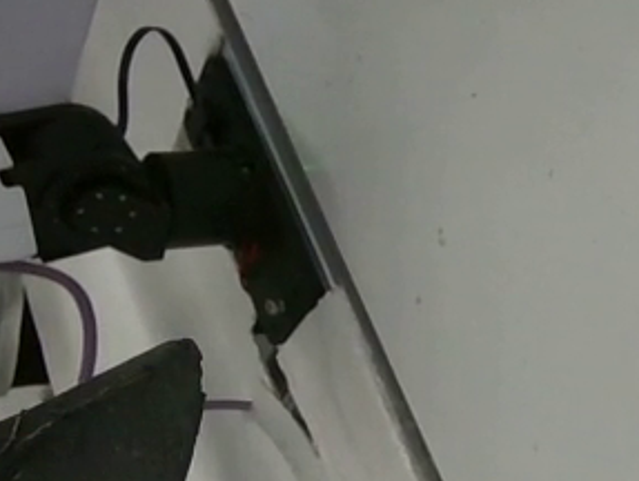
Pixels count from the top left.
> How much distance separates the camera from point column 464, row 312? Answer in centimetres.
42.9 centimeters.
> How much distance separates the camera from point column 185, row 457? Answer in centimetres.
14.9 centimeters.
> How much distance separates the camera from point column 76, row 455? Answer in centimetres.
11.1 centimeters.
